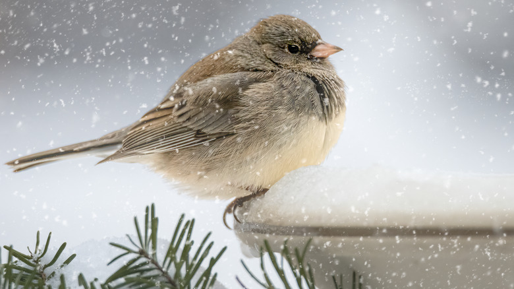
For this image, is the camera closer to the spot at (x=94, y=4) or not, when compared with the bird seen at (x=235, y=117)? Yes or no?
No
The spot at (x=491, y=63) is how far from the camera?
In this image, the depth of the spot at (x=491, y=63) is roughly 13.1 inches.
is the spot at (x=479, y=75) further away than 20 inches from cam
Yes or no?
No
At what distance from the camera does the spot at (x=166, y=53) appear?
The spot at (x=166, y=53) is at a depth of 12.5 inches.
